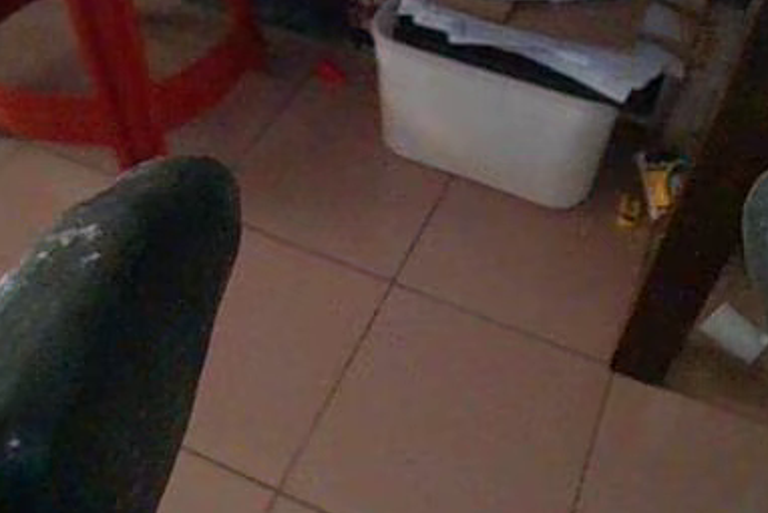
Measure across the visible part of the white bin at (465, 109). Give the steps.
Real size ≈ 28.4 cm
Edge pixels: (379, 65), (594, 175)
Size in pixels = sqrt((594 - 379)^2 + (175 - 65)^2) = 242 px
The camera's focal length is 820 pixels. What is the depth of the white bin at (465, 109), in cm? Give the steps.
Distance = focal length * real size / size in pixels = 820 * 28.4 / 242 = 96.2 cm
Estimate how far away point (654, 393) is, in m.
0.856
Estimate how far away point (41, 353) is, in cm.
6.2
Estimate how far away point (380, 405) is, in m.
0.833
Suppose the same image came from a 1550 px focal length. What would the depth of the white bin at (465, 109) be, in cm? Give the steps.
Distance = focal length * real size / size in pixels = 1550 * 28.4 / 242 = 181.9 cm
